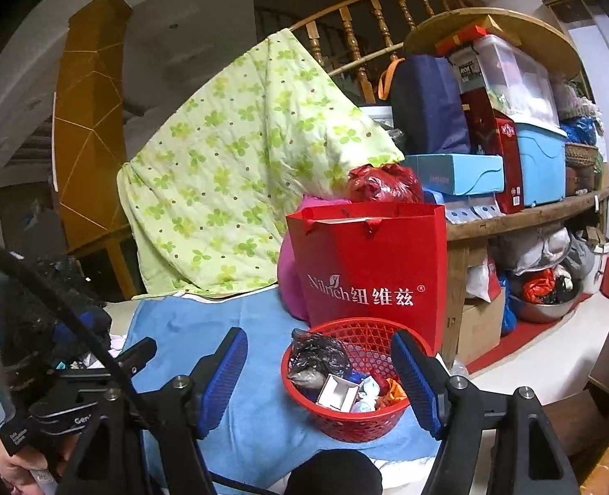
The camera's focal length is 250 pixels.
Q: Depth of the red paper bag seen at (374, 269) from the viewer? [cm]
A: 45.9
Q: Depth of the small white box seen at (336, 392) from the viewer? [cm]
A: 30.1
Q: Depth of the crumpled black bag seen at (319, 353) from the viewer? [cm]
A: 37.6
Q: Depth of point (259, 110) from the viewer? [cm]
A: 120.9
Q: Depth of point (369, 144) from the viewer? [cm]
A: 79.8
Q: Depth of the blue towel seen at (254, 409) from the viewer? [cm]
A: 44.4
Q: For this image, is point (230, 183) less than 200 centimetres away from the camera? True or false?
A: True.
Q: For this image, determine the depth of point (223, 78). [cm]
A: 116.2
